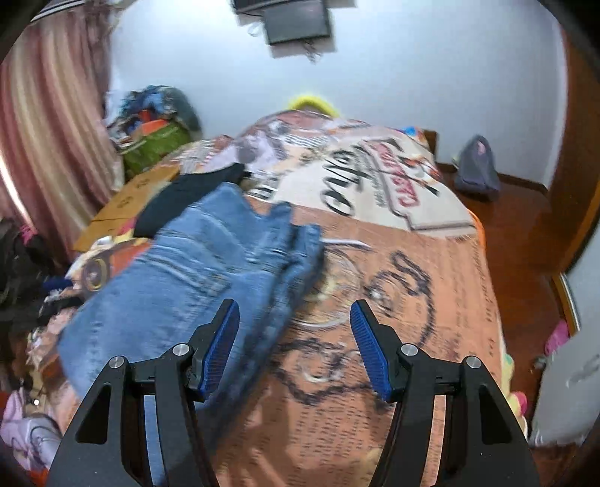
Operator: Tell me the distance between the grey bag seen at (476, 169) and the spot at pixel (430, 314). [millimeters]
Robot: ~1352 mm
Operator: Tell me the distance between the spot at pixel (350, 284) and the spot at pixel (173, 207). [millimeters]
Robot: ~384 mm
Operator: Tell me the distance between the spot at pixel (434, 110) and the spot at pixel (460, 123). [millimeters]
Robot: ~219 mm
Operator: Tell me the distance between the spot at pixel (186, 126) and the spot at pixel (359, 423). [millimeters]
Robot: ~1927 mm
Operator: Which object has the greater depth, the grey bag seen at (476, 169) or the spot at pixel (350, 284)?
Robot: the grey bag seen at (476, 169)
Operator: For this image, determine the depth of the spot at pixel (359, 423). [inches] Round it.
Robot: ~6 in
